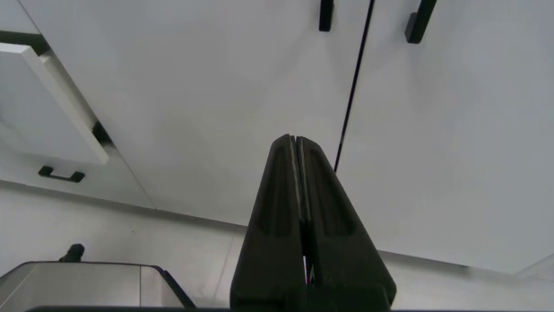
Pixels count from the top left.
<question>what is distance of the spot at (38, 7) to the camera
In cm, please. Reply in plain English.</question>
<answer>The spot at (38, 7) sits about 29.9 cm away.</answer>
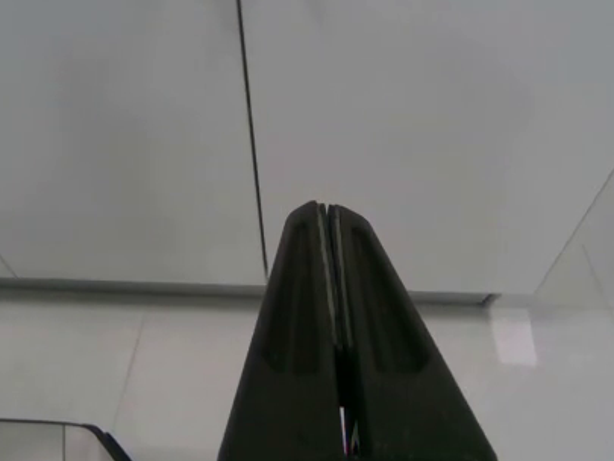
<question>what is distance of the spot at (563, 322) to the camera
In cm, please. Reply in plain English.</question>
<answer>The spot at (563, 322) sits about 78.0 cm away.</answer>
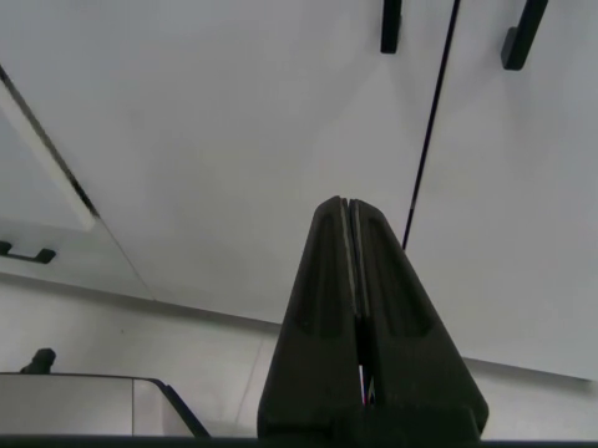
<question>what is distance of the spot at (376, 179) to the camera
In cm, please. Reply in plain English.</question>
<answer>The spot at (376, 179) sits about 35.5 cm away.</answer>
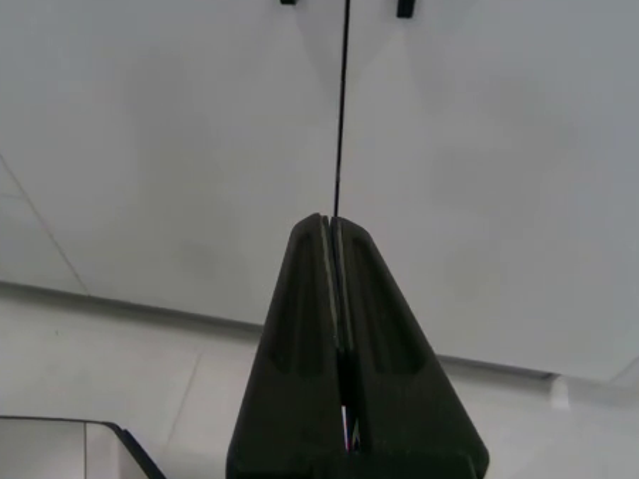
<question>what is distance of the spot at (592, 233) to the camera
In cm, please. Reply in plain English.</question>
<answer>The spot at (592, 233) sits about 42.9 cm away.</answer>
